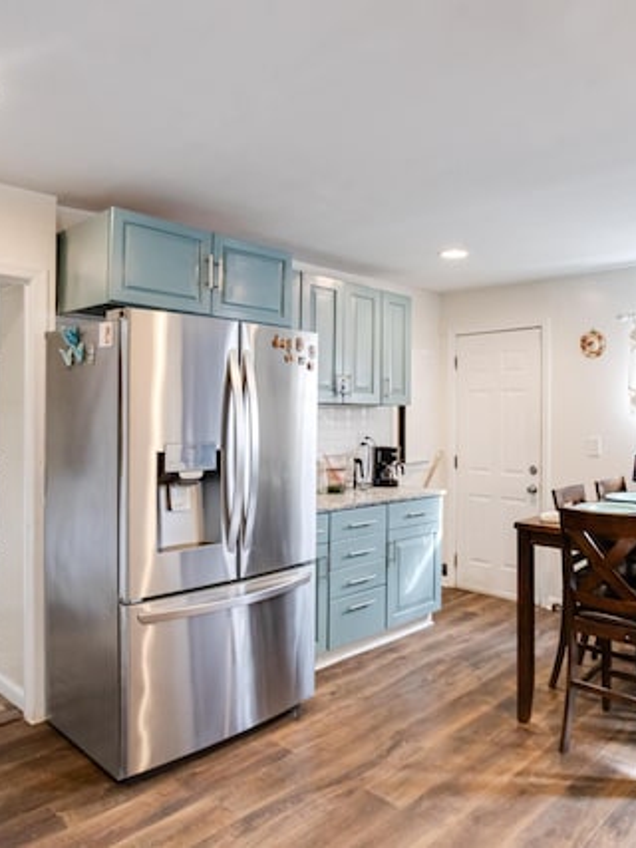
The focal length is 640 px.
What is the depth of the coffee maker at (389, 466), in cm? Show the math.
Opposite edges: (387, 446), (387, 486)
True span ≈ 28.6 cm
Apparent span = 486 - 446 = 40 px
Distance = focal length · true span / apparent span = 640 · 28.6 / 40 = 457.6 cm
